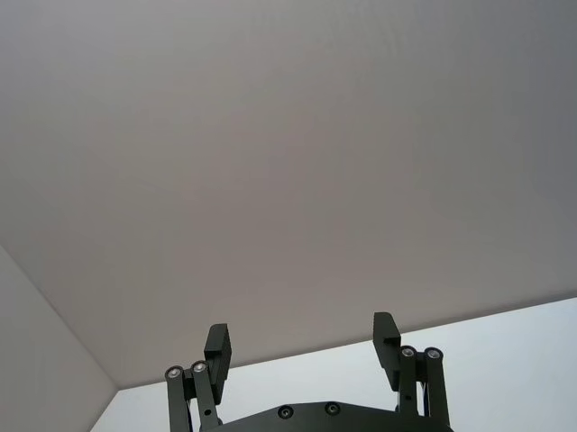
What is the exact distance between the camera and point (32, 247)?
0.45 metres

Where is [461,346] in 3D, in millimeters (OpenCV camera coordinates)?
(191, 152, 393)

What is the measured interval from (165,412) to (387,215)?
37.5 cm

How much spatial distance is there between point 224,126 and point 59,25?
183 mm

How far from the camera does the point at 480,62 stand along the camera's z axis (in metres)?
0.32

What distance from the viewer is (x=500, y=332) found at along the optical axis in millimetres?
390

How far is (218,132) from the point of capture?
0.38 metres

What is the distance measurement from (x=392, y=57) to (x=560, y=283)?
31.1 centimetres

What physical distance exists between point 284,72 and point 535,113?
242 millimetres

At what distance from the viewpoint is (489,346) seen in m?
0.38

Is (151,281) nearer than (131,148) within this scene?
No

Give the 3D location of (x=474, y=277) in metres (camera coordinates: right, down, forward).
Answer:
(0.211, 0.077, 0.404)

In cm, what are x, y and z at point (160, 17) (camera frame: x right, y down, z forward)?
(-12.3, -18.5, 33.7)

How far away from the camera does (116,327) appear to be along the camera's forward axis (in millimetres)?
491

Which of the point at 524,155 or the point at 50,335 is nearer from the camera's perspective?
the point at 524,155

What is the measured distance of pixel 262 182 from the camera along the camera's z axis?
1.290ft

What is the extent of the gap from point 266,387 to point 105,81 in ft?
1.30

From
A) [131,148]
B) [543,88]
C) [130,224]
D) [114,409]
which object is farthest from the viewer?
[114,409]

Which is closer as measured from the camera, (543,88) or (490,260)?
(543,88)

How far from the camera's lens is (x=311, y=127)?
1.198ft

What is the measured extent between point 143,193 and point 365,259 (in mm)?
267

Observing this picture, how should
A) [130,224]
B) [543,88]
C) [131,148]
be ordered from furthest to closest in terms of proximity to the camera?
[130,224] → [131,148] → [543,88]

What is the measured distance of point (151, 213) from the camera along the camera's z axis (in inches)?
16.40
